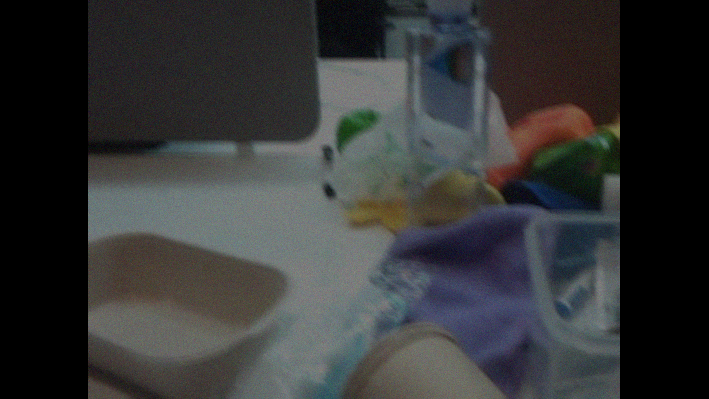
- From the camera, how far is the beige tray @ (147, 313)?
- About 46.7 cm.
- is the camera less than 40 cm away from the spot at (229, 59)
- No.
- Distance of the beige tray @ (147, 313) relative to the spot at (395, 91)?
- About 75.9 cm.
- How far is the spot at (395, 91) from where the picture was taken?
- About 113.1 cm.
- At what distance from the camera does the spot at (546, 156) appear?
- About 53.4 cm.
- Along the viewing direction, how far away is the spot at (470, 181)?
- About 45.1 cm.
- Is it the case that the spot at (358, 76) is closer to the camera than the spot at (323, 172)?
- No.
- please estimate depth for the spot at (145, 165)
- About 77.7 cm.
